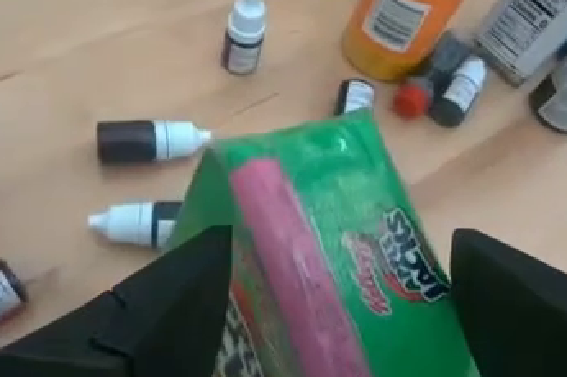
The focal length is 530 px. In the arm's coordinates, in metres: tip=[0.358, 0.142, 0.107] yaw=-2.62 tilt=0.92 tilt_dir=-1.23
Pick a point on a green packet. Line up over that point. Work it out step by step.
Green packet: pixel (331, 274)
Where the gripper would land: (353, 246)
Error right in the image ≈ -0.006 m
Error up in the image ≈ -0.009 m
Image right, in the arm's axes = (cos(yaw), sin(yaw)) = (cos(-2.62), sin(-2.62)) = (-0.867, -0.498)
Image up, in the arm's axes = (-sin(yaw), cos(yaw)) = (0.498, -0.867)
Move = error right × image right + error up × image up = -0.006 × (-0.867, -0.498) + (-0.009) × (0.498, -0.867) = (0.001, 0.011) m
Target = tip + move = (0.358, 0.142) + (0.001, 0.011) = (0.359, 0.153) m
Distance to move = √(0.001² + 0.011²) = 0.011 m
Lined up before the move (within 0.02 m)? 0.011 < 0.02, so yes
